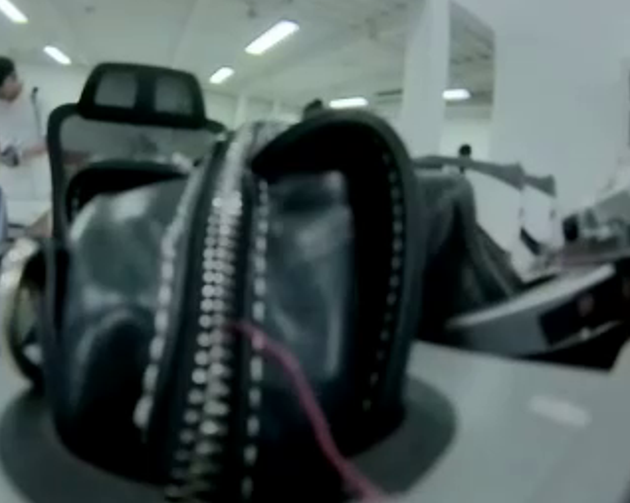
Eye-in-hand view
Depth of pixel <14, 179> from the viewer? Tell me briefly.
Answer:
About 1.08 meters from the camera.
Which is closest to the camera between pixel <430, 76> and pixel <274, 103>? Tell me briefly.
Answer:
Pixel <430, 76> is nearer the lens.
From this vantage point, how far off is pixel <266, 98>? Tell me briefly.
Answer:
Approximately 4.50 meters.
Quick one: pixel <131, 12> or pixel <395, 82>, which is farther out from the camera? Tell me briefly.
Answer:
I think pixel <395, 82>.
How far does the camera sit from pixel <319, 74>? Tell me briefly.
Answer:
Depth: 3.98 meters.
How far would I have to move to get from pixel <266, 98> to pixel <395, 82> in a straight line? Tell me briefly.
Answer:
They're about 2.09 meters apart.
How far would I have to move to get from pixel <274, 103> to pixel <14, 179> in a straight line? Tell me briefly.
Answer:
I'd say 4.25 meters.
